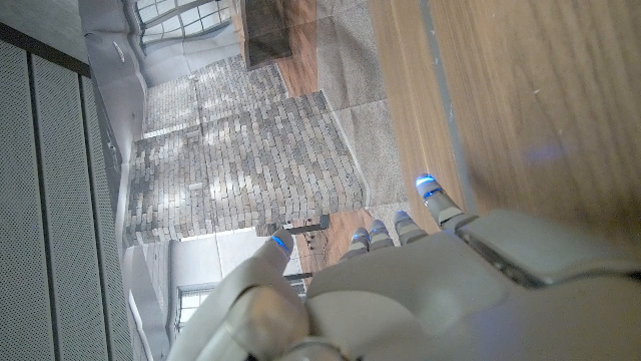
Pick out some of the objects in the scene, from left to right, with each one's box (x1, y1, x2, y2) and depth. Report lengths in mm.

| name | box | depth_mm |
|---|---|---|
| window | [135, 0, 230, 49] | 642 |
| window | [176, 288, 212, 333] | 624 |

